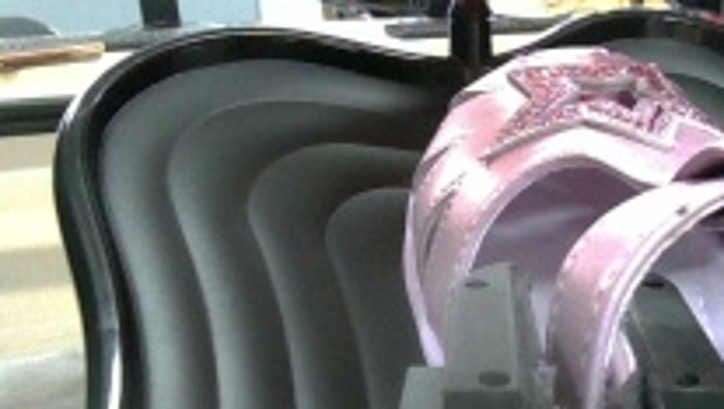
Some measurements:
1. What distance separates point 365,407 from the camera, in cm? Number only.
19.8
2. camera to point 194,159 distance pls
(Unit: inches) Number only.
10.1
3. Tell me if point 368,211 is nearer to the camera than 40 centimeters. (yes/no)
yes
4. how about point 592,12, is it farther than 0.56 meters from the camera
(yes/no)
no
